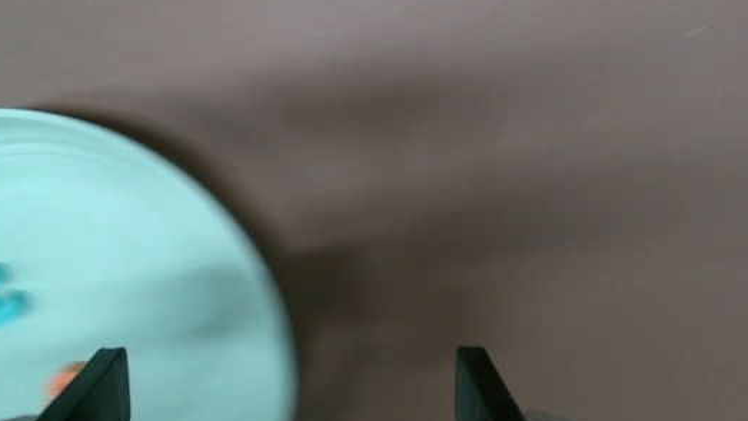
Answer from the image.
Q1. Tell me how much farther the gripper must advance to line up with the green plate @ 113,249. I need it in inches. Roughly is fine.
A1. The green plate @ 113,249 is 2 inches ahead.

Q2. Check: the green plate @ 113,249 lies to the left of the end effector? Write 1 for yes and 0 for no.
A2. 1

